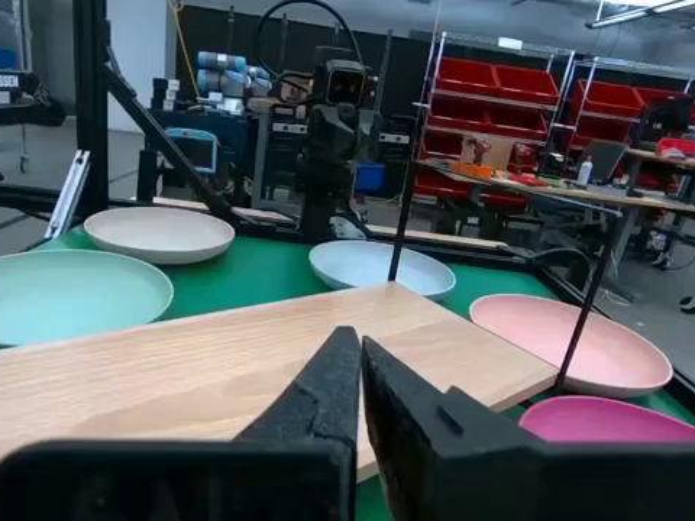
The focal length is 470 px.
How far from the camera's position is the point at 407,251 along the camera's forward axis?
0.71m

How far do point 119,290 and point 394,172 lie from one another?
453.8 cm

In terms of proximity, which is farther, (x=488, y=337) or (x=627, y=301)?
(x=627, y=301)

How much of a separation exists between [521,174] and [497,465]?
3.72 m

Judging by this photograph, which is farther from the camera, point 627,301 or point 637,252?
point 637,252

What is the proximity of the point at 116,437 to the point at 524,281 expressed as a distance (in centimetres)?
63.7

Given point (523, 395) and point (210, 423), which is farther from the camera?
point (523, 395)

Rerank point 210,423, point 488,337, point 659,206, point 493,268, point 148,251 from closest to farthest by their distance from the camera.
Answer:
point 210,423 → point 488,337 → point 148,251 → point 493,268 → point 659,206

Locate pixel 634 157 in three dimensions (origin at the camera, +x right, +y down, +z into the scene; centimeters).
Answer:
(221.1, -80.1, 381.5)

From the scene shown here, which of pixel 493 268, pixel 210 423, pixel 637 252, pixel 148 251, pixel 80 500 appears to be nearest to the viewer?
pixel 80 500

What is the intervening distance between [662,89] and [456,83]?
2003mm

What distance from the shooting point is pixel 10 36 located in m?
3.48

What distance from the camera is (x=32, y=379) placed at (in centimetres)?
27.0

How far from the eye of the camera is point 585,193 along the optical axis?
321.6 cm

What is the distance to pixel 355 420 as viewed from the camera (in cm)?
6.7

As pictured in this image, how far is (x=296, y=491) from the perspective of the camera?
0.04 metres

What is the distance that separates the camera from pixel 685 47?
470.6 centimetres

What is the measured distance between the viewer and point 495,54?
4711mm

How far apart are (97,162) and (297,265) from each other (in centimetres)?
35.0

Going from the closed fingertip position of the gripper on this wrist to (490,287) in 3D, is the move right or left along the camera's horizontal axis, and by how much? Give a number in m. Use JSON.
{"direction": "right", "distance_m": 0.199}

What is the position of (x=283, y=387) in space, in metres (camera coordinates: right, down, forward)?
(-0.044, 0.085, 0.312)

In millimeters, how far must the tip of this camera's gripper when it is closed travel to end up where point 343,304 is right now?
340

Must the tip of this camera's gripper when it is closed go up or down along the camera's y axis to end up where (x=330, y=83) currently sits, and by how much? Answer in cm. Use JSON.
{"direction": "up", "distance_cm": 23.6}

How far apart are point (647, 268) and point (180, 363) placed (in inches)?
188.77

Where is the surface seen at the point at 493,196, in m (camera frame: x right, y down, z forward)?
(0.963, -0.431, 3.232)

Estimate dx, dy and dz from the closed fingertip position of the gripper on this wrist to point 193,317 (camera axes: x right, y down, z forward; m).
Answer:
(-0.128, 0.028, 0.267)

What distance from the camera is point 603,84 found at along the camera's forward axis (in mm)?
4565
